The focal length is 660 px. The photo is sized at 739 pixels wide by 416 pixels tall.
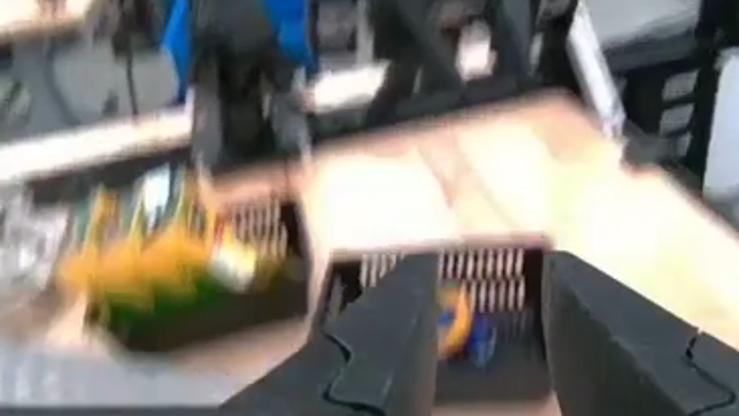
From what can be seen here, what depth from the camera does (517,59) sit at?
1.310 feet

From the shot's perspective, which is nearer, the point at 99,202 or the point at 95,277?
the point at 95,277

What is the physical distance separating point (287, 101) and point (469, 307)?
388 mm

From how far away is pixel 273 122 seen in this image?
0.72 metres

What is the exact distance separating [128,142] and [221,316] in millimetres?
383

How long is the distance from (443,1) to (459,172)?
0.862 ft

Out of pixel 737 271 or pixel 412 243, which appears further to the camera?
pixel 412 243

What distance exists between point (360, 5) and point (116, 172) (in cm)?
44.3

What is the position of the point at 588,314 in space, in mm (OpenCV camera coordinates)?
(27, 13, 80)

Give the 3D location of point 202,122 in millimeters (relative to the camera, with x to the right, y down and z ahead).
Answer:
(-191, -101, 778)

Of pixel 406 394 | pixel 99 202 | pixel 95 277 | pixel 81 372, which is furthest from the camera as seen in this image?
pixel 99 202

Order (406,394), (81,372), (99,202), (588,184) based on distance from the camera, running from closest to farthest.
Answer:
(406,394) → (81,372) → (99,202) → (588,184)

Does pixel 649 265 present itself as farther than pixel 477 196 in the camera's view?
No

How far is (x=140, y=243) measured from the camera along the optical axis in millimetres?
459

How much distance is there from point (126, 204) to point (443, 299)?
244mm

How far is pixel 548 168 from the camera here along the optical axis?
0.63 m

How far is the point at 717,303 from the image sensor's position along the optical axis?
0.44m

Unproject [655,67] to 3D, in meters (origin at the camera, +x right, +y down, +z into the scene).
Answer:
(0.349, -0.171, 0.758)

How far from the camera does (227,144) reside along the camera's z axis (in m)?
0.72

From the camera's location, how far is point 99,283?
461 mm

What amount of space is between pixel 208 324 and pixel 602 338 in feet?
1.47

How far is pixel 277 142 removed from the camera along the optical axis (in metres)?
0.72

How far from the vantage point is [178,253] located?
0.47 m
